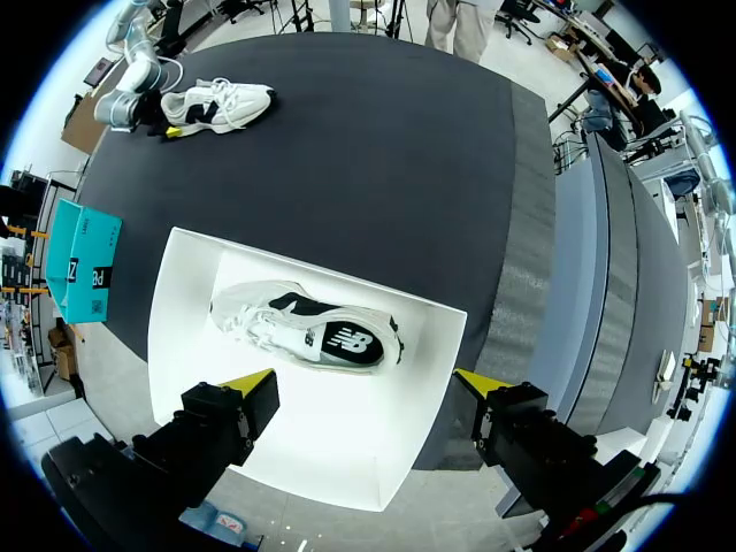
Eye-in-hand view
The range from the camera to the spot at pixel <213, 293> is 37.3 cm.
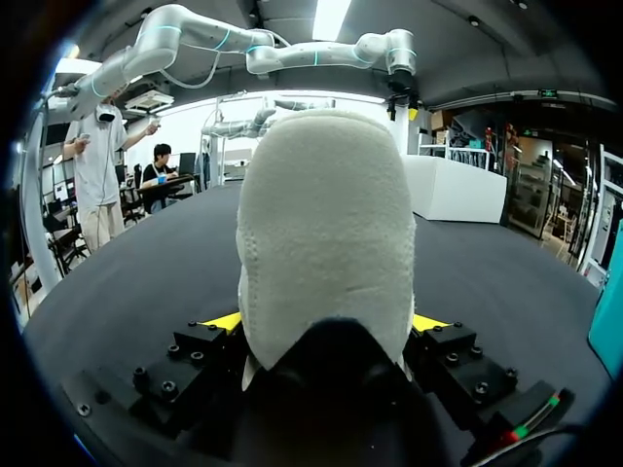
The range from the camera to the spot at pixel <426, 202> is 40.9 cm.
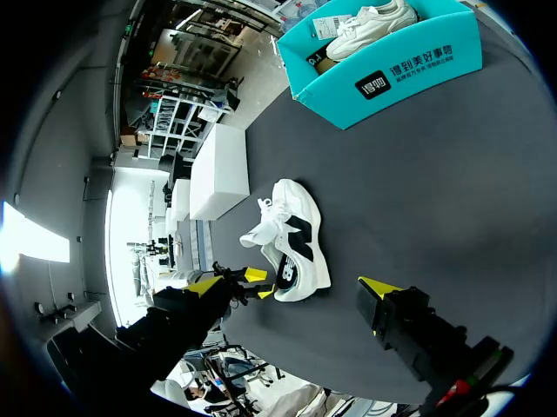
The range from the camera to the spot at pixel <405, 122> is 26.8 cm.
